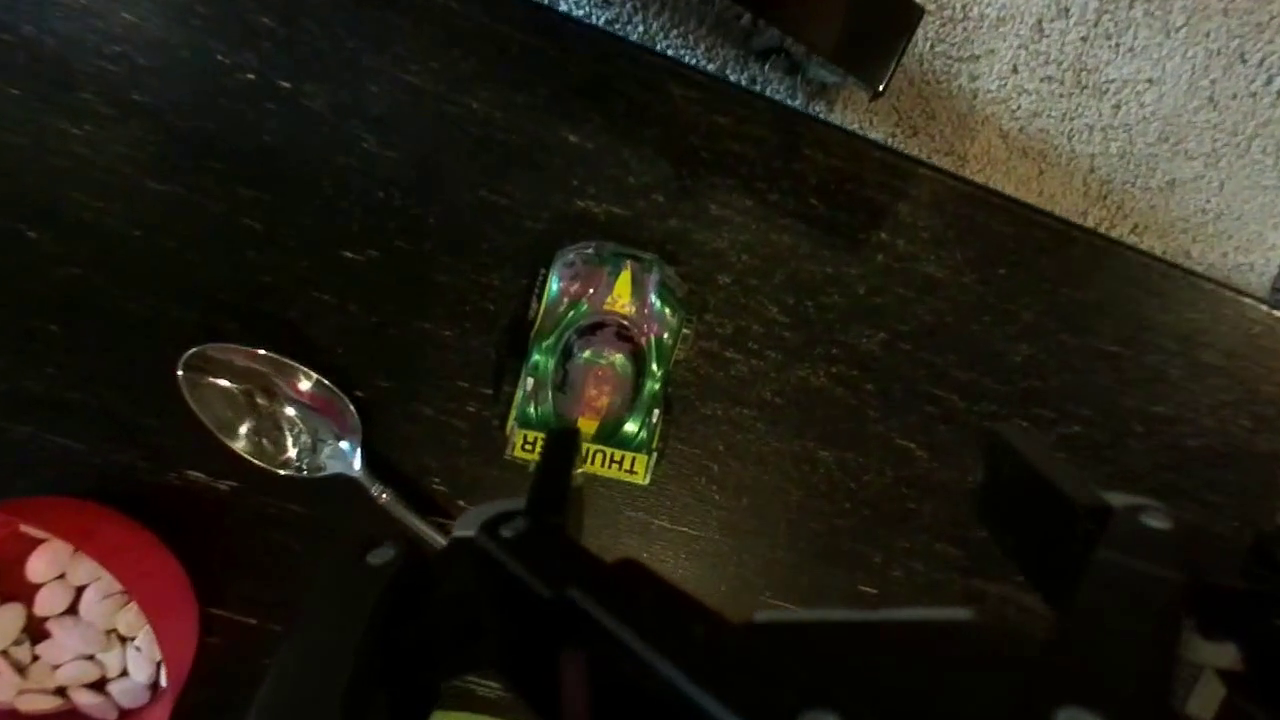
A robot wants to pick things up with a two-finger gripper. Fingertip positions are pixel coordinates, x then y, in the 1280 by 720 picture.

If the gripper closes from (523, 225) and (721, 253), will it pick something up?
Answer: No

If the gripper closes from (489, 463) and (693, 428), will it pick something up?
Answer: Yes

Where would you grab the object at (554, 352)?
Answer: [[500, 325], [696, 369]]

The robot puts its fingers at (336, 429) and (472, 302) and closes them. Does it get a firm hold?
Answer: No

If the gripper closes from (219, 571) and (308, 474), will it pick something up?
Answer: No

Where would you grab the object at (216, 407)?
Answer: [[266, 487], [368, 368]]

